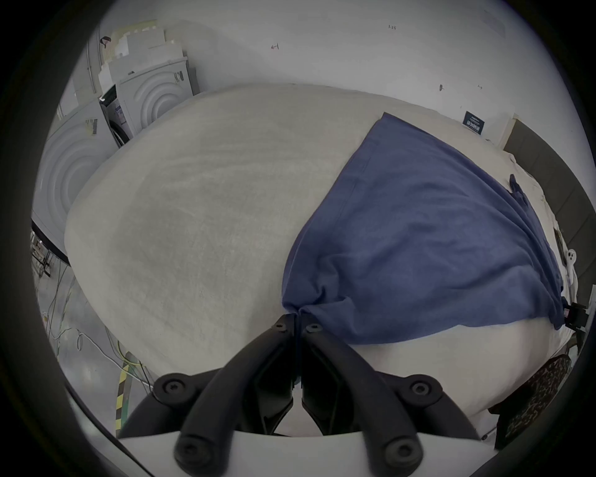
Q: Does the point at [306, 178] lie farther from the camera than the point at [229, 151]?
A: No.
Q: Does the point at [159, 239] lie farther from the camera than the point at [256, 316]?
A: Yes.
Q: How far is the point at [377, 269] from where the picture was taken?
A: 13.2 centimeters.
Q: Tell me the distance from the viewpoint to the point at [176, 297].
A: 12.0 centimeters.
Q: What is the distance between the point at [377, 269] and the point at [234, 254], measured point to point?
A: 11.9 centimeters.
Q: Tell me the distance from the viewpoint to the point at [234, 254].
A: 14.1 centimeters.
